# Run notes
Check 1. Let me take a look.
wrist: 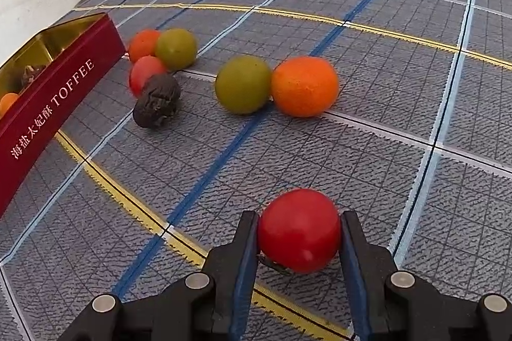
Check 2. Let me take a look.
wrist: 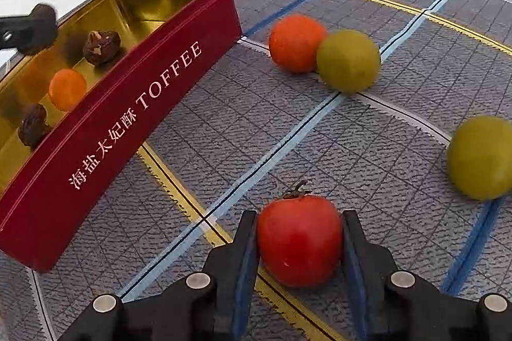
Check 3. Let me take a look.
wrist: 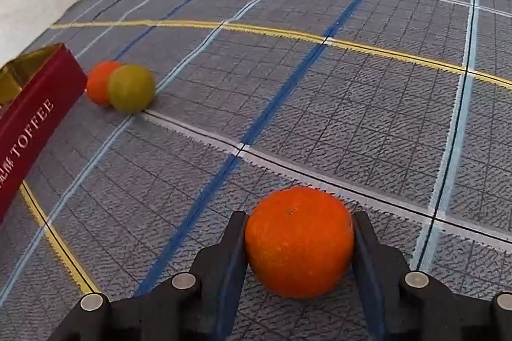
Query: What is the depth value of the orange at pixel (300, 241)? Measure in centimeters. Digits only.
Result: 9.3
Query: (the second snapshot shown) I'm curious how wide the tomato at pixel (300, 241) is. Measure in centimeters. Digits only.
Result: 3.2
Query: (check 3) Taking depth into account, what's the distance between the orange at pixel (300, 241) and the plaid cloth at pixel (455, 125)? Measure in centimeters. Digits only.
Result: 11.3
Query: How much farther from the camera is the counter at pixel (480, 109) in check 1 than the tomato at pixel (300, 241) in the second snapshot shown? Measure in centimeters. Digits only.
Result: 7.9
